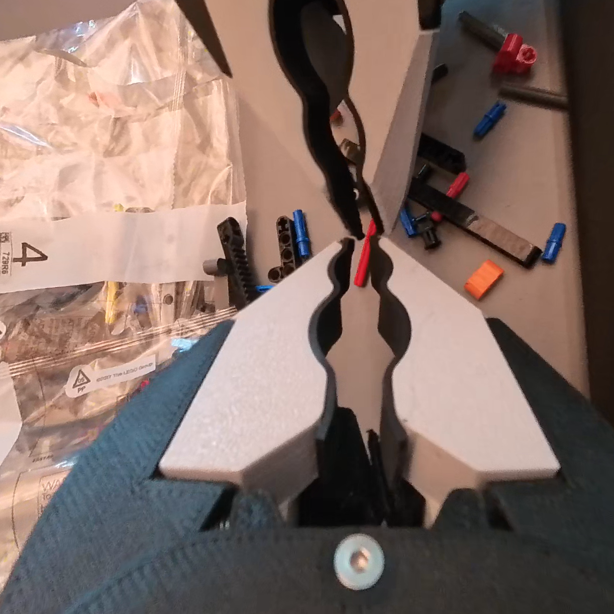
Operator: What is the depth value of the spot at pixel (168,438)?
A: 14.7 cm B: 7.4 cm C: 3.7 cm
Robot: B: 7.4 cm
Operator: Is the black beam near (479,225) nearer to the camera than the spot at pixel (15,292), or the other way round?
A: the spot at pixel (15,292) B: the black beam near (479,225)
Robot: B: the black beam near (479,225)
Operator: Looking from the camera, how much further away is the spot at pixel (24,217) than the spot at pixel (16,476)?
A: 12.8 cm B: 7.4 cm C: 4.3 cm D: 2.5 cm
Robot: B: 7.4 cm
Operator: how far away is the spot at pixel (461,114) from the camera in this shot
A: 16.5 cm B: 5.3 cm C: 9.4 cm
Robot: A: 16.5 cm
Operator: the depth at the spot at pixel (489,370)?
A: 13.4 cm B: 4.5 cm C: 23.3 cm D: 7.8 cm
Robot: D: 7.8 cm
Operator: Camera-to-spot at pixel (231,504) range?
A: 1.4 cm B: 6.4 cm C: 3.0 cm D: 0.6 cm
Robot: B: 6.4 cm
